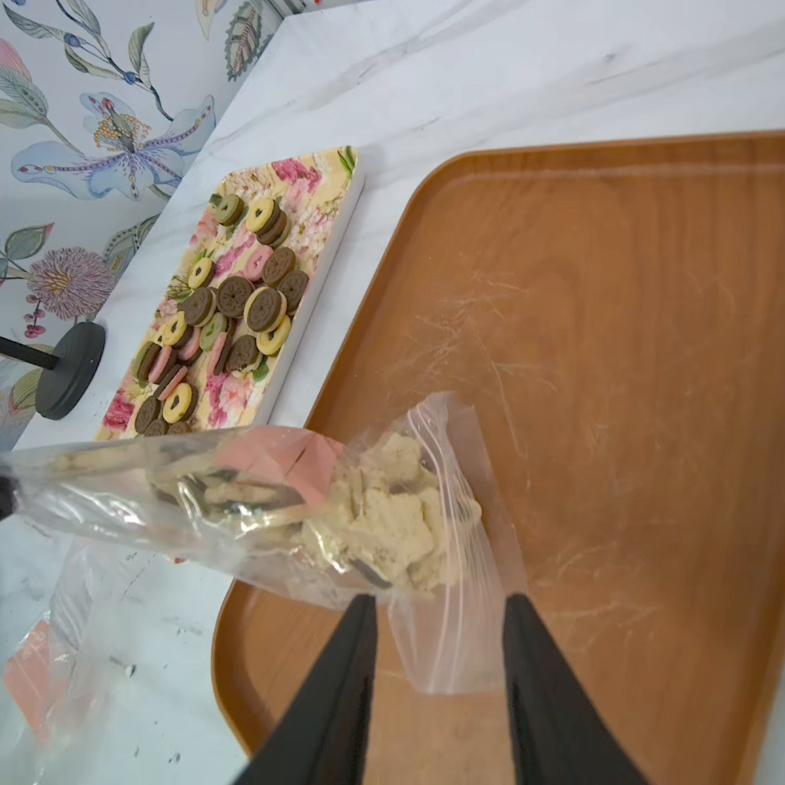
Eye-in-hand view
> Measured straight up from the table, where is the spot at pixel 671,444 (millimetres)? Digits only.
0
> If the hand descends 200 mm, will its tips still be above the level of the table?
no
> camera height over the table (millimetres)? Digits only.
180
